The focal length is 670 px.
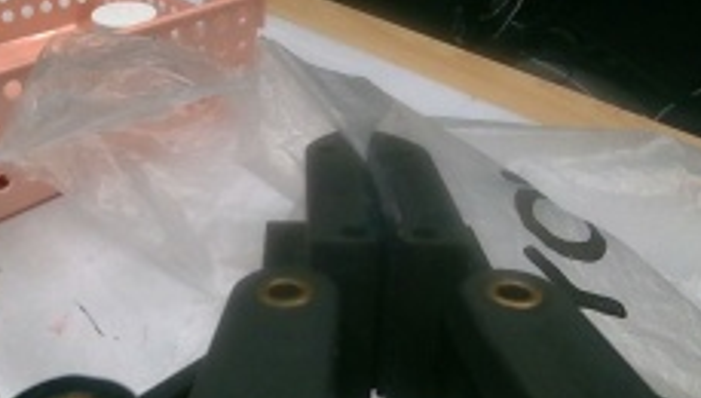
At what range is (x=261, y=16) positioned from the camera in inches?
14.88

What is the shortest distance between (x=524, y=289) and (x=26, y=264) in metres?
0.281

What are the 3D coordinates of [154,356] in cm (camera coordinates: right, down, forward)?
(-7.8, 6.2, 26.3)

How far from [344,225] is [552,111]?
41.9 centimetres

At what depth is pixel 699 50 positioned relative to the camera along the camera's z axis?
1.604 metres

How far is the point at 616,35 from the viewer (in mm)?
1792

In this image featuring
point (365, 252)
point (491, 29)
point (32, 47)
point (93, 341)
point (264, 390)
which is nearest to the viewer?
point (264, 390)

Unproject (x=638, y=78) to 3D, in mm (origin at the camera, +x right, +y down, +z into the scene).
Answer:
(747, -317, 1768)

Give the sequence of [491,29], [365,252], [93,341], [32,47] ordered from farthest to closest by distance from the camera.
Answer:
1. [491,29]
2. [32,47]
3. [93,341]
4. [365,252]

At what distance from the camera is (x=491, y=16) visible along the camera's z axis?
6.335 ft

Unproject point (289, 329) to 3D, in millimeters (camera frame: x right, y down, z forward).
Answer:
(-6, 13, 66)

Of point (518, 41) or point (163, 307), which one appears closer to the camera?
point (163, 307)

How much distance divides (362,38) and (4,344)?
37.7 centimetres

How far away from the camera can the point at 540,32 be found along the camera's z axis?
1.973 metres

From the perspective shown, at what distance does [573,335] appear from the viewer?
6.7 centimetres

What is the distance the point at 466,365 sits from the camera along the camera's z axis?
2.82 inches

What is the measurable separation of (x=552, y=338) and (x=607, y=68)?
1.933 metres

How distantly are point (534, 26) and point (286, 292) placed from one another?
80.59 inches

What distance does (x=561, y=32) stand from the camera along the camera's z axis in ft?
6.357

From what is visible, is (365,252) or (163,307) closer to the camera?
(365,252)

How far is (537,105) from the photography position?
476mm

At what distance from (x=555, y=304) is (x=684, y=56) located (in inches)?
70.49
